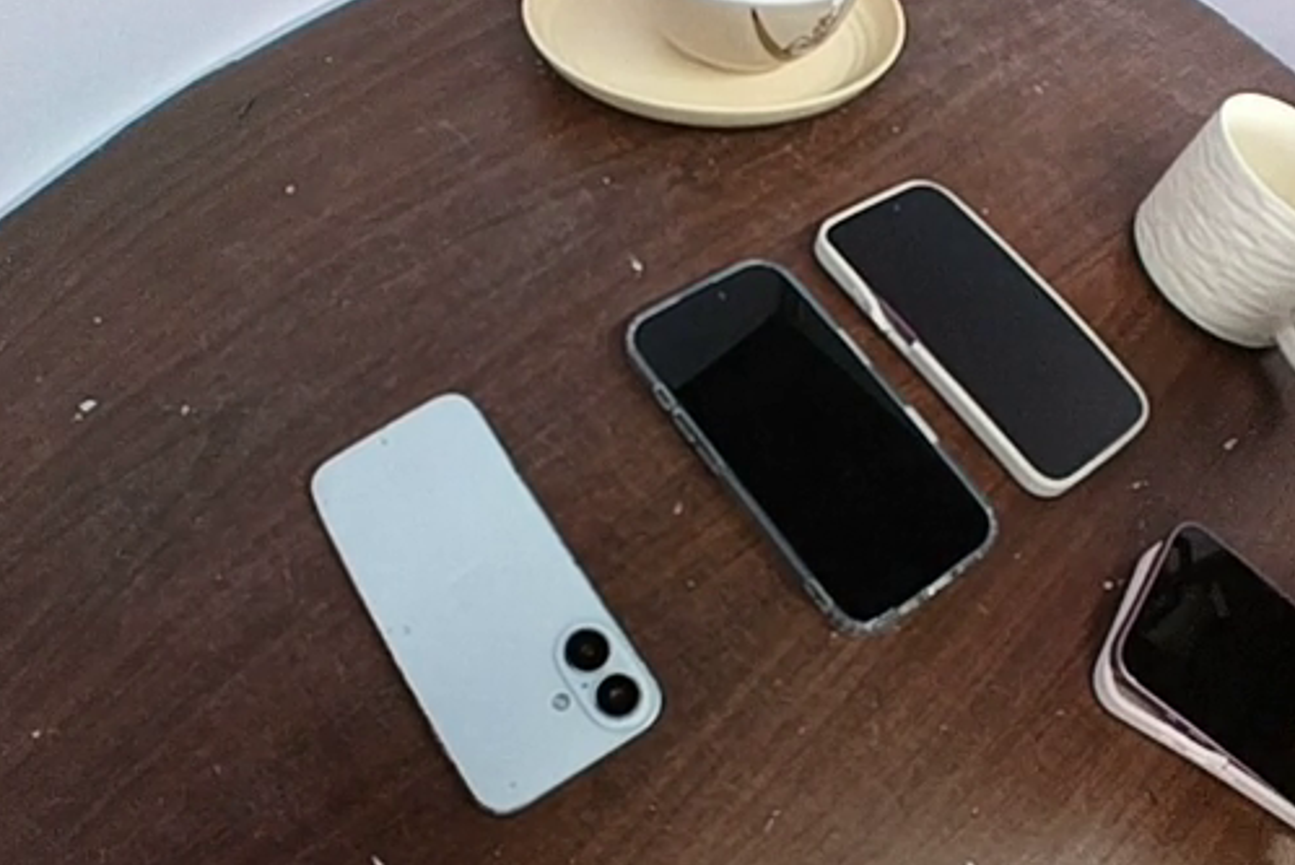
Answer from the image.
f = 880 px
Between the phone case seen at (465, 577) and the white mug seen at (1257, 219), the distance is 34.7 centimetres.
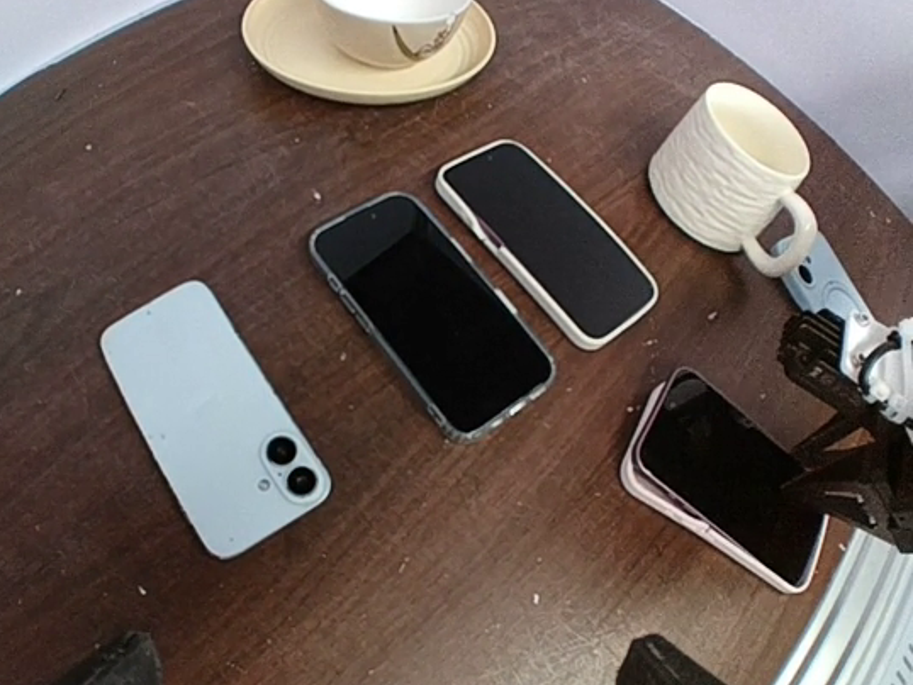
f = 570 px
Between the phone case seen at (202, 400) and the white mug seen at (730, 167), the distance is 34.6 centimetres.
